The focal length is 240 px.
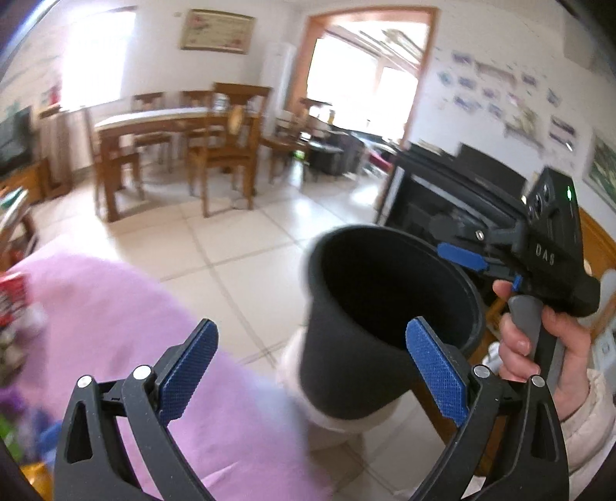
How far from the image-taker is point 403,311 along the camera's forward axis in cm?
47.3

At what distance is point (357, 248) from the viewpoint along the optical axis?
1.459 ft

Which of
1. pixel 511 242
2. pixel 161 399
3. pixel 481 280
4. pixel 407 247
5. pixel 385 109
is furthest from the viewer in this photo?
pixel 385 109

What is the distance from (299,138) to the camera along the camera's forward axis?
275.9 cm

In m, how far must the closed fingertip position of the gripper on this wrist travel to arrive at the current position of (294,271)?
1.400

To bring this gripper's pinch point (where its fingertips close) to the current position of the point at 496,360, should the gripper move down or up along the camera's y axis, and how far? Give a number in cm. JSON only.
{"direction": "down", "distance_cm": 30.2}

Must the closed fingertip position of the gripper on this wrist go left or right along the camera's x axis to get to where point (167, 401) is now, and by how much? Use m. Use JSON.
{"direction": "left", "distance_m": 0.049}

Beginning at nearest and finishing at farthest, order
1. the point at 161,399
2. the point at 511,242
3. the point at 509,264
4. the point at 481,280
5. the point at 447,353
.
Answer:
the point at 161,399
the point at 447,353
the point at 511,242
the point at 509,264
the point at 481,280

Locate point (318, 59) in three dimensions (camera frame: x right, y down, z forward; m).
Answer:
(0.160, -3.338, 2.951)

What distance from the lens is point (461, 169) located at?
1.413 metres

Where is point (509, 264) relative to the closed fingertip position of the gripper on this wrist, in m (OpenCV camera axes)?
(0.225, -0.028, 0.064)

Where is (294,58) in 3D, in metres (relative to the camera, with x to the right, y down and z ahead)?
(-0.225, -3.139, 2.744)

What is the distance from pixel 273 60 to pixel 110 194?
9.463 ft

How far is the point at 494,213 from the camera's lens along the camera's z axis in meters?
1.238

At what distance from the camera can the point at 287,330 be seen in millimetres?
1149

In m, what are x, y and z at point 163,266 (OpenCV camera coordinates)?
(-0.909, 0.050, 1.294)

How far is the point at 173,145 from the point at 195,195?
1.116 meters

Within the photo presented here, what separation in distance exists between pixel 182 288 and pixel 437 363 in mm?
1369

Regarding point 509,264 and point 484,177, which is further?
point 484,177

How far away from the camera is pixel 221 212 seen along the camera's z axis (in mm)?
1949

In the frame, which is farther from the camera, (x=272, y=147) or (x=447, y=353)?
(x=272, y=147)

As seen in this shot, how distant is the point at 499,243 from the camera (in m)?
0.140

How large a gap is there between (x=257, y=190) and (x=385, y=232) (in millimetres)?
2247

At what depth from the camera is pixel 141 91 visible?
1.981 metres

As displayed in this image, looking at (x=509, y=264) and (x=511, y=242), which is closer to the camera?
(x=511, y=242)

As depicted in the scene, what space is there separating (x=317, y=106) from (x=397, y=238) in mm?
2699

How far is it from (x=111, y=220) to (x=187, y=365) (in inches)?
88.58
